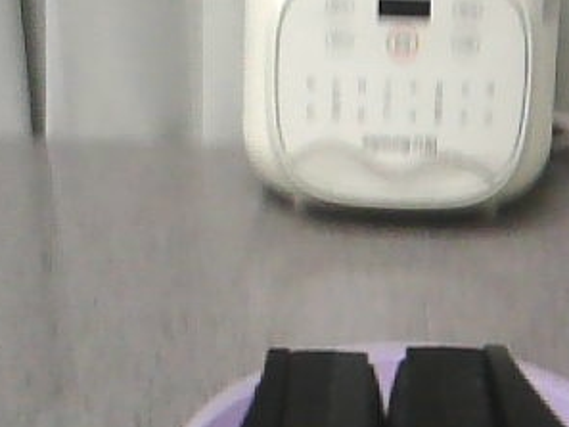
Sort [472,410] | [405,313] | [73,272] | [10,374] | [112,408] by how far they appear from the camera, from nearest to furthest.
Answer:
[472,410], [112,408], [10,374], [405,313], [73,272]

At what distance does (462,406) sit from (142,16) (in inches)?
26.81

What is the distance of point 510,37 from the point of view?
529 mm

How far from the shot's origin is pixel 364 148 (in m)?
0.556

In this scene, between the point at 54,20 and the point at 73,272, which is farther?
the point at 54,20

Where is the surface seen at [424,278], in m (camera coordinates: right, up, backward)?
(0.076, -0.036, -0.513)

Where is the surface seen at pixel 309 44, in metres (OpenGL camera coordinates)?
(0.015, 0.097, -0.543)

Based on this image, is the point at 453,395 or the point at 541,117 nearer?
the point at 453,395

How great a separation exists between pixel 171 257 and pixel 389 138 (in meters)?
0.142

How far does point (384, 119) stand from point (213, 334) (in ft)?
0.555

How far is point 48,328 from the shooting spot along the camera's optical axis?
18.52 inches

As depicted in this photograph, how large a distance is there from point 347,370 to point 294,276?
41.4 cm

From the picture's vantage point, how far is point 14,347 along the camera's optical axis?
0.453 metres

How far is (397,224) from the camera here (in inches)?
23.16

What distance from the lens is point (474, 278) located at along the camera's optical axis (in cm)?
51.2

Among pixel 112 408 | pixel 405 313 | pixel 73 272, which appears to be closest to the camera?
pixel 112 408

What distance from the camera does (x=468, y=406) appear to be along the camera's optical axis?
0.099 m

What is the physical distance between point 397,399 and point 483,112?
0.460 metres

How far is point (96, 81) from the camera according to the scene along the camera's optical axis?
760 millimetres

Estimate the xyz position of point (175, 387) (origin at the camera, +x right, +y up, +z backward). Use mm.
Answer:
(-45, -73, -414)

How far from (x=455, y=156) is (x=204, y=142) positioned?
269 mm

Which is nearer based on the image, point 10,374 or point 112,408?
point 112,408

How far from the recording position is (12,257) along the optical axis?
21.71 inches
